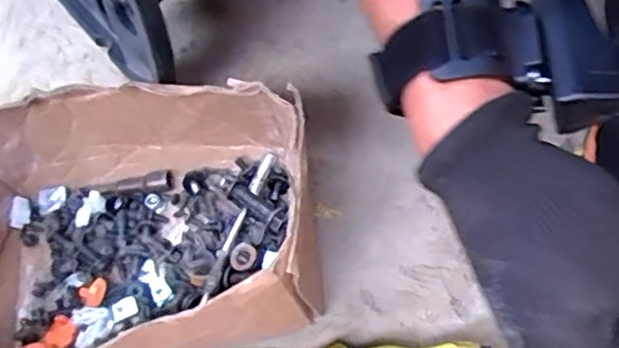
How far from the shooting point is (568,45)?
0.774ft

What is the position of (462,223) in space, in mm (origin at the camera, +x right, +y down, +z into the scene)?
(57, 18, 226)

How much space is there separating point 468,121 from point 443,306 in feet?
0.710

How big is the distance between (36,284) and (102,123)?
0.114m

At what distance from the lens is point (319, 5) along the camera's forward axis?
52.6 cm

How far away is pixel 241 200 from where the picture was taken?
0.436 m

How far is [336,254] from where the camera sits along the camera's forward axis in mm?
439

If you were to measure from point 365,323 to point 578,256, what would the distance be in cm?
22.7

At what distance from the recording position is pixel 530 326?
211 mm

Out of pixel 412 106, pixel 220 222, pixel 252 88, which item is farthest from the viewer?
pixel 220 222

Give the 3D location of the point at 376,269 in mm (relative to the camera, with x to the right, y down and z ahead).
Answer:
(47, 65, 425)

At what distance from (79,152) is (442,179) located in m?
0.299

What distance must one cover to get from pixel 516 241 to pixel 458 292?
20.6 cm

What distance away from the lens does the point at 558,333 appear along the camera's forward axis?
204mm

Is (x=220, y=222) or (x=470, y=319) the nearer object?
(x=470, y=319)

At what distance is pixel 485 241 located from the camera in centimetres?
21.7

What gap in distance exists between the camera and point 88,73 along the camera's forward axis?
20.83 inches

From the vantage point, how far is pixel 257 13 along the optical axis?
53.5 centimetres

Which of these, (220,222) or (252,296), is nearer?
(252,296)

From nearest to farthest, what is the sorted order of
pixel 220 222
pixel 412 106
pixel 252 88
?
pixel 412 106 < pixel 252 88 < pixel 220 222

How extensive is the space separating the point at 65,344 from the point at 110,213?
0.087 metres

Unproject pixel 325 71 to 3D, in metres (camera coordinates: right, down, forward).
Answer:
(0.016, -0.078, 0.499)
